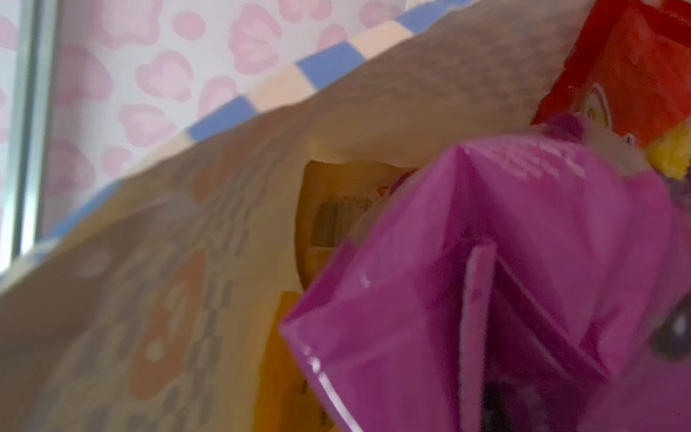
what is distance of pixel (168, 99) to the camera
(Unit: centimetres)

about 65.2 centimetres

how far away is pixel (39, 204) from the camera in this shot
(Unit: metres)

about 0.628 metres

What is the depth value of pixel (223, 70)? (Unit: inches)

about 25.7 inches

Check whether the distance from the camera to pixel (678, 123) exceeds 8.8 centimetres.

yes

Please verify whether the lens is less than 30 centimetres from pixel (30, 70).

no

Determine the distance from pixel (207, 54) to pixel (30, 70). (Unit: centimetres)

about 17.6 centimetres

